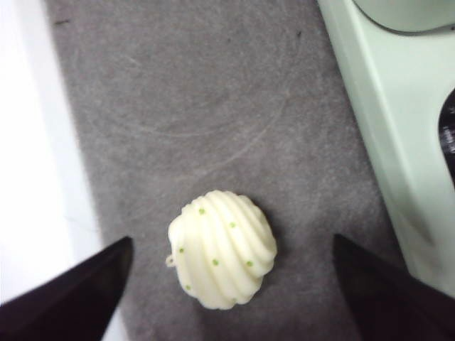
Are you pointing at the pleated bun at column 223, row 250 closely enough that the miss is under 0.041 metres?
Yes
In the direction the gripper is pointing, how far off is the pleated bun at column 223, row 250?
Estimated 0.024 metres.
